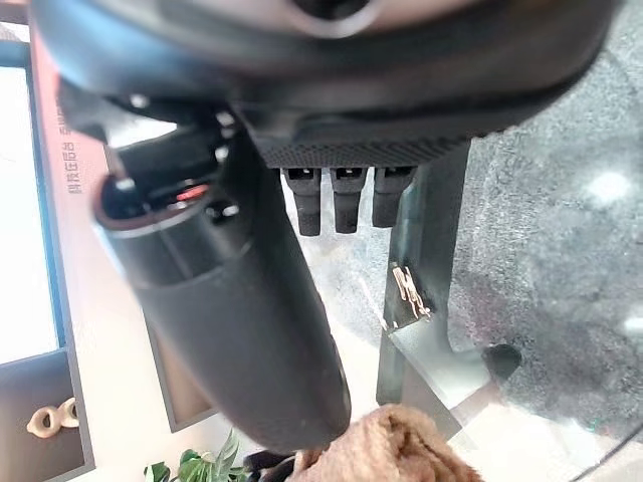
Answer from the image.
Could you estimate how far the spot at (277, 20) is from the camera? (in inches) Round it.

Its depth is about 2 in.

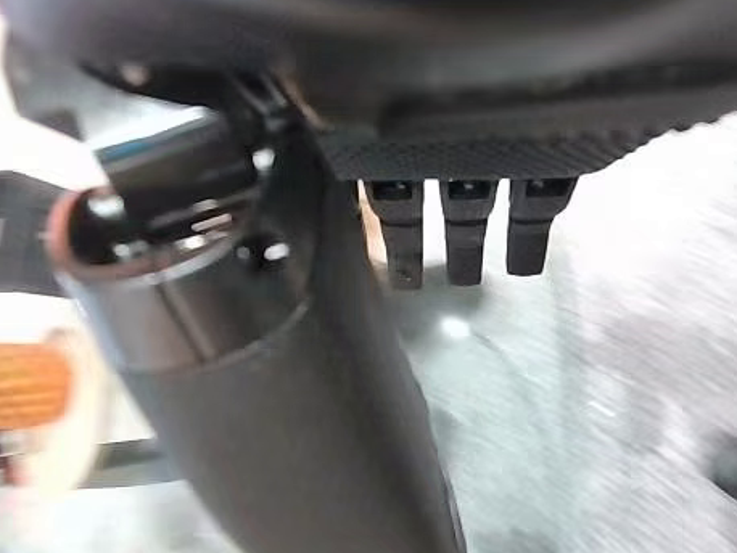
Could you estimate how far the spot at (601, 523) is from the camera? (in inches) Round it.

Its depth is about 22 in.

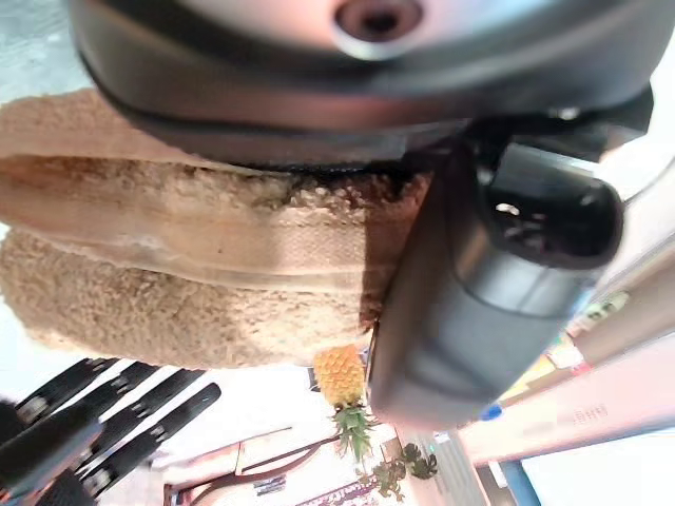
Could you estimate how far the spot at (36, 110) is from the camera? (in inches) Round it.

Its depth is about 3 in.

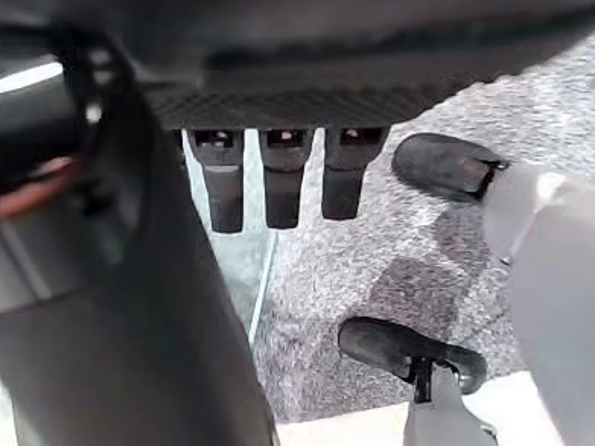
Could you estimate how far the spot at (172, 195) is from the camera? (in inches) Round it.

Its depth is about 3 in.

